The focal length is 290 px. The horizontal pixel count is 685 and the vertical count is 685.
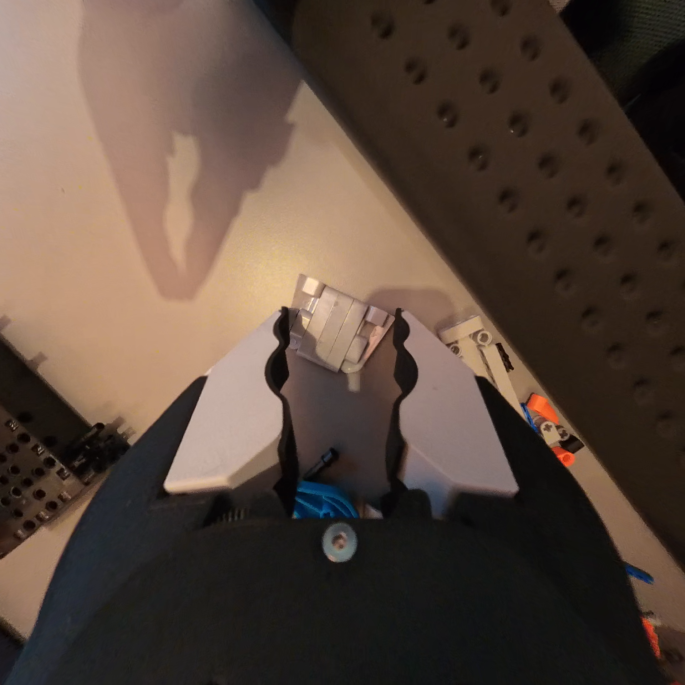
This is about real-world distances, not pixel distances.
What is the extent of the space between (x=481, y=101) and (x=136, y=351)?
0.205m

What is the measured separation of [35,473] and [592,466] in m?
0.294

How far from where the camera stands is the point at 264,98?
14.1 centimetres

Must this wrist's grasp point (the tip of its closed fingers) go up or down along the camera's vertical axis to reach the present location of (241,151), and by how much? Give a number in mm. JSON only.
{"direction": "up", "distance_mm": 80}

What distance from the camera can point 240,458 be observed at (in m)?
0.067

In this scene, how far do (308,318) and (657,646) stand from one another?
0.910ft

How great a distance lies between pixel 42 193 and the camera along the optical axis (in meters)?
0.145

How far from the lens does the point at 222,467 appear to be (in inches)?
2.57

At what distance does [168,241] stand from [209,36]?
0.323 feet

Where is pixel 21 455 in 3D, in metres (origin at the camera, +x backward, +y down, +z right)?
(-0.137, 0.053, -0.152)

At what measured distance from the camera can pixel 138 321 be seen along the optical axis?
0.154 meters

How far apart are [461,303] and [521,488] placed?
0.360ft

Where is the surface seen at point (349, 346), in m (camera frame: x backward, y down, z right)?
(-0.148, 0.002, 0.003)

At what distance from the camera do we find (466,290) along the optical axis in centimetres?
15.3

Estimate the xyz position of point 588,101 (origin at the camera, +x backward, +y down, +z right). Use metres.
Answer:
(-0.124, -0.105, 0.106)

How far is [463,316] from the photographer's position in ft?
0.509

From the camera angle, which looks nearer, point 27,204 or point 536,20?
point 536,20

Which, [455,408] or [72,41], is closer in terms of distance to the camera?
[455,408]

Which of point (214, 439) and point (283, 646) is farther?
point (214, 439)

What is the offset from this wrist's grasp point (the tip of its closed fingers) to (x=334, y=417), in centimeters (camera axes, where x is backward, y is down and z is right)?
(-1.0, 5.7, -0.5)

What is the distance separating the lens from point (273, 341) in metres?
0.107

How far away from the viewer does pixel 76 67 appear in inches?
5.43

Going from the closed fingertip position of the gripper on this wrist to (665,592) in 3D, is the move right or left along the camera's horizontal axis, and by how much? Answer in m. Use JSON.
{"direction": "right", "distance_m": 0.196}

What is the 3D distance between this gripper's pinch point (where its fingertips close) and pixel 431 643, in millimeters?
127

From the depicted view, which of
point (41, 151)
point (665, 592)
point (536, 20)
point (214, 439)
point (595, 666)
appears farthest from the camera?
point (665, 592)

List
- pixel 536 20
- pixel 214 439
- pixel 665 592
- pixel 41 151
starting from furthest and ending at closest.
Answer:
pixel 665 592
pixel 41 151
pixel 536 20
pixel 214 439

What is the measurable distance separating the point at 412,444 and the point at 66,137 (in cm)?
21.1
